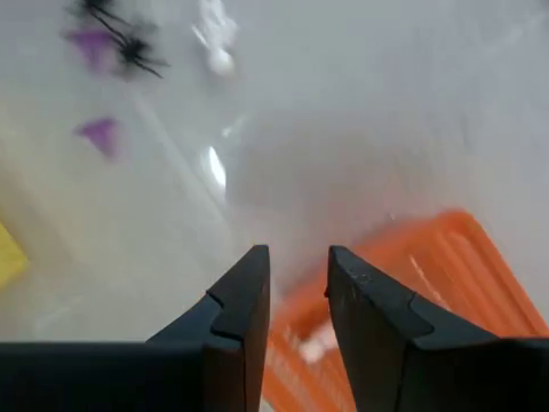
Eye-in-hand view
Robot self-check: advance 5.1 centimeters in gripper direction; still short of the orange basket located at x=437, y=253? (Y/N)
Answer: Y
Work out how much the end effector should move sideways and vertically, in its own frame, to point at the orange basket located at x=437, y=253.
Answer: 76 millimeters to the right, 37 millimeters down
